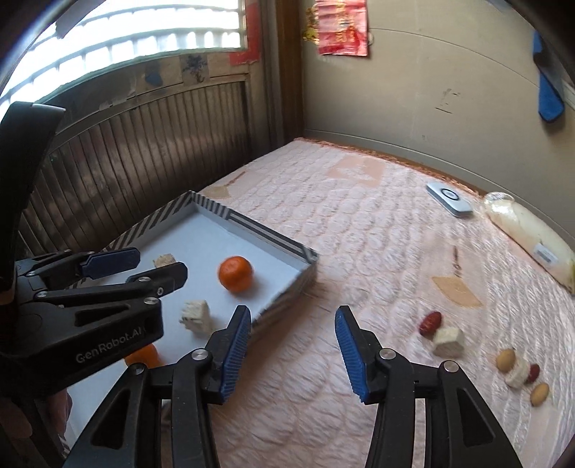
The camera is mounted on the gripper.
Query: In three-dimensional space, how far apart are the quilt at (358,234) and the beige chunk at (447,341)? I need it in centimeters.
Result: 16.6
Query: Please verify whether the lens is less than 30 cm from the spot at (153,275).
Result: yes
Query: Which one's nearer, the quilt at (358,234) or the beige chunk at (447,341)?
Result: beige chunk
Query: Depth of the red date at (429,323) from the viewer? I need it in centimeters.
Result: 16.3
Query: What's the camera depth reading for the spot at (237,424)? I need it in centimeters.
Result: 12.6
